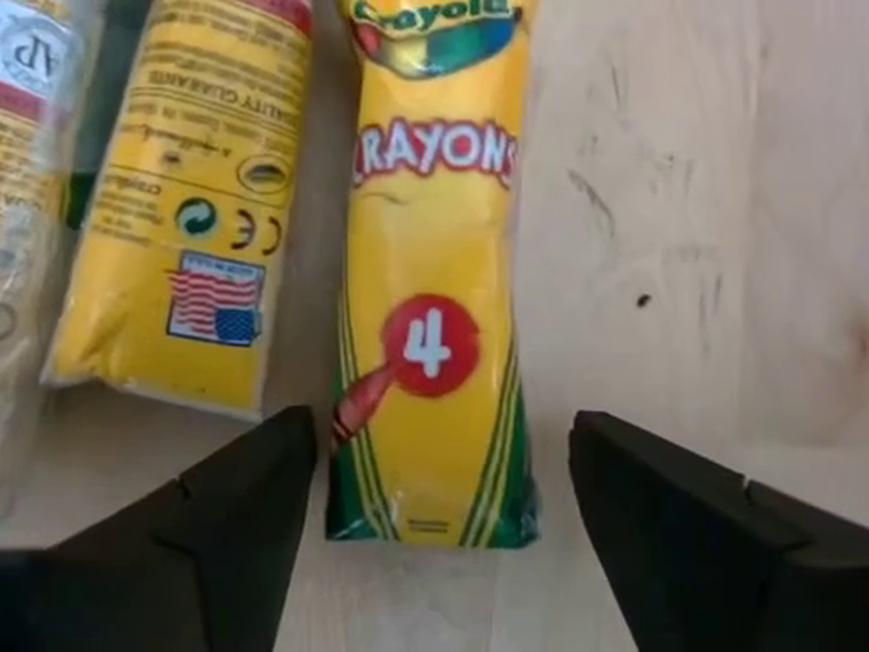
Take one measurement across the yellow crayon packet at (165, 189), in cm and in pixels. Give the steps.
True span ≈ 2.8 cm
Opposite edges: (98, 178), (286, 211)
Span in the image = √((286 - 98)² + (211 - 178)²) = 191 px
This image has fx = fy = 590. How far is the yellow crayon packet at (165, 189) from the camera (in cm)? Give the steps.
Depth = focal length × true span / span in the image = 590 × 2.8 / 191 = 8.6 cm
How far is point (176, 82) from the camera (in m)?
0.09
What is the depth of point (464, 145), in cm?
8.8
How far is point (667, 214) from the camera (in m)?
0.11
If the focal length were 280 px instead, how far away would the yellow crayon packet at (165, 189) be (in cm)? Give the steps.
Depth = focal length × true span / span in the image = 280 × 2.8 / 191 = 4.1 cm
